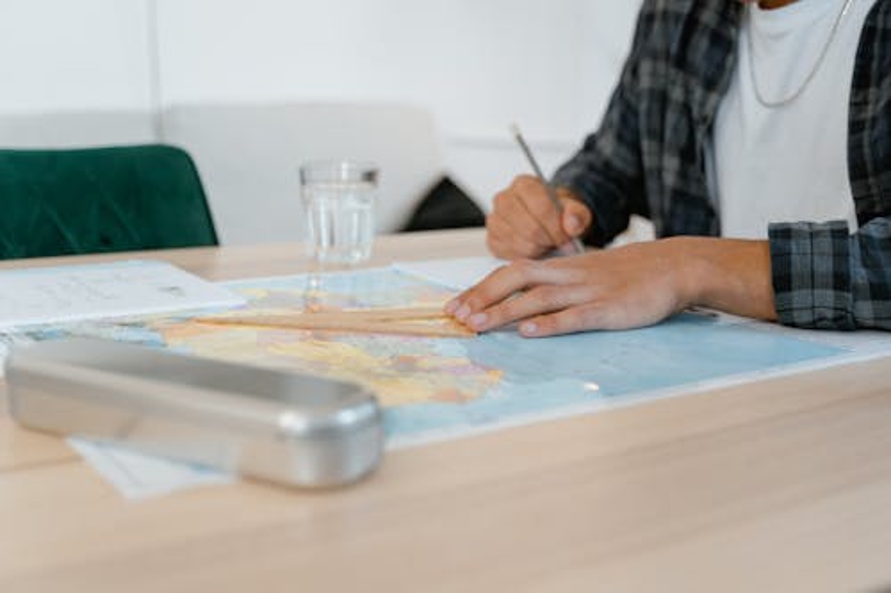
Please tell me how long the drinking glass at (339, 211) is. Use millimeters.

about 87 mm

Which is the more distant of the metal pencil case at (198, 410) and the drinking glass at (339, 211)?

the drinking glass

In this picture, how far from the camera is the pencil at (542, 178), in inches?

about 53.3 in

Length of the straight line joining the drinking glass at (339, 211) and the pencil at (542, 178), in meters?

about 0.174 m

